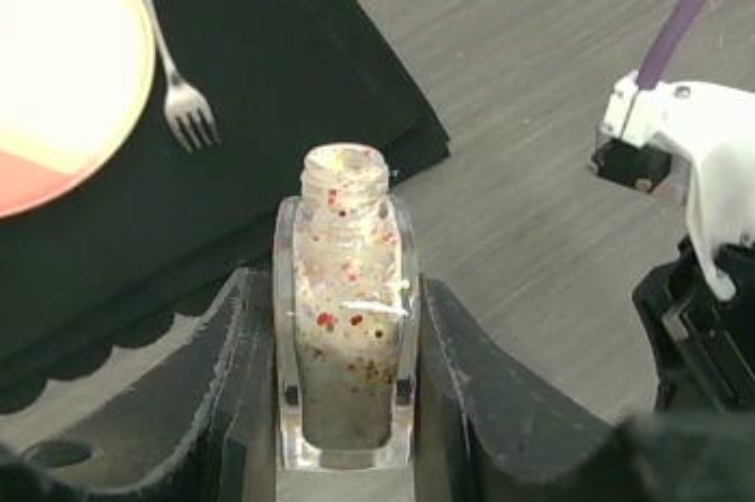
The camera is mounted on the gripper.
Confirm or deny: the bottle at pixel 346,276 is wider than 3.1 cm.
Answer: No
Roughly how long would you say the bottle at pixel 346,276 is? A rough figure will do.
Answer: Around 5 cm
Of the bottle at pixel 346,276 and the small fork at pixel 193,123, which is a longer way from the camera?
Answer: The small fork
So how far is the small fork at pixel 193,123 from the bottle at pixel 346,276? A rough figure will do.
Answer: Around 42 cm
